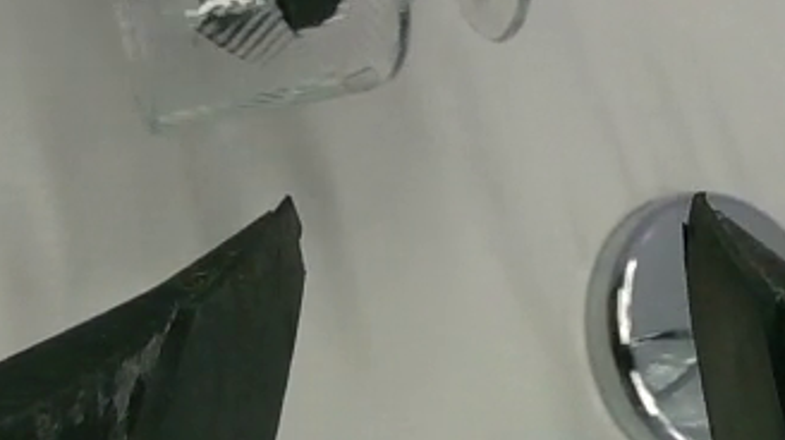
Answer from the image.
Can you tell me the distance from the gripper's fingers to the grey round disc near 644,362? Use cm. Round it. Number only. -> 32
